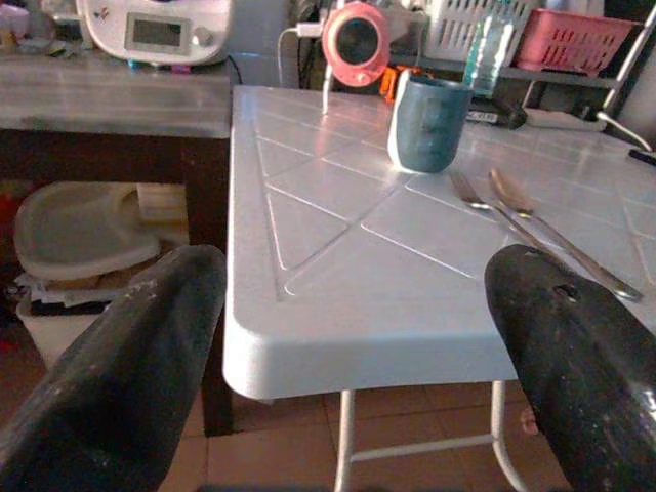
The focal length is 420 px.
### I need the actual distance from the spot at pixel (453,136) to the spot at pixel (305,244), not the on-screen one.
22.7 centimeters

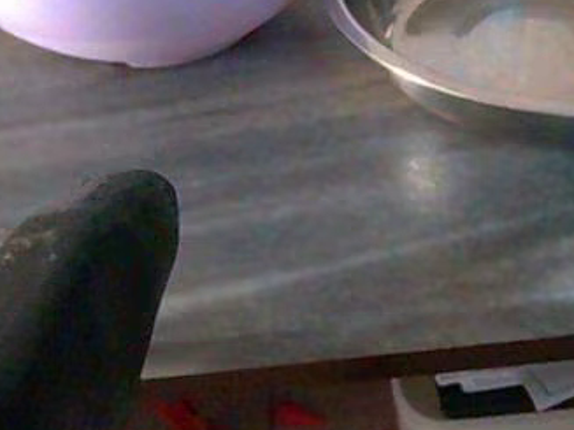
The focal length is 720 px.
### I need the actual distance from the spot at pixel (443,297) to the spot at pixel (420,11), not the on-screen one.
10.7 centimeters

